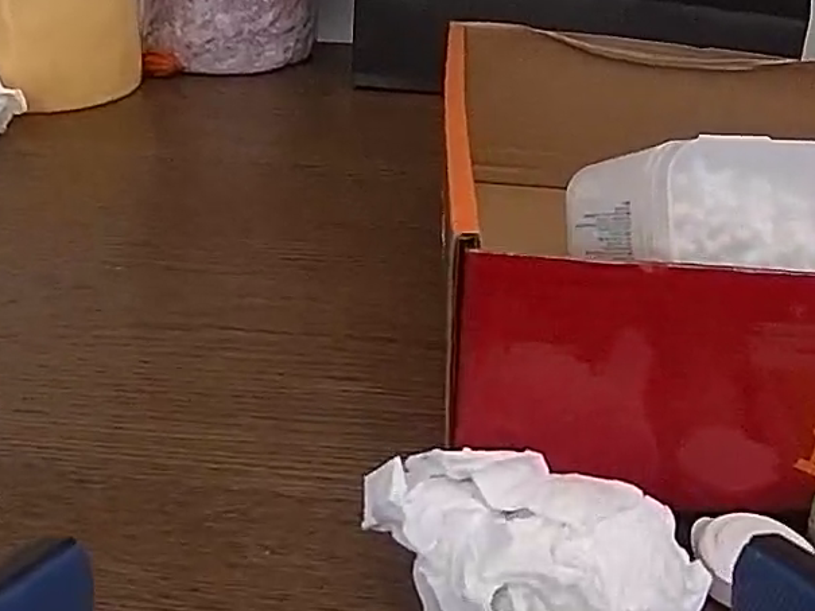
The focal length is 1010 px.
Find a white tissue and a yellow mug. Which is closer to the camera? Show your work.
White tissue: pixel (557, 582), depth ≈ 19.5 cm
Yellow mug: pixel (55, 23), depth ≈ 49.5 cm
Compare the depths: 19.5 < 49.5
Answer: white tissue
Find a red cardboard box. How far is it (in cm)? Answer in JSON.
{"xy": [706, 388], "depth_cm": 22.2}
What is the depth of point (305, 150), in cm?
47.3
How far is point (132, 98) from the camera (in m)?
0.537
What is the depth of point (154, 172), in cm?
44.7
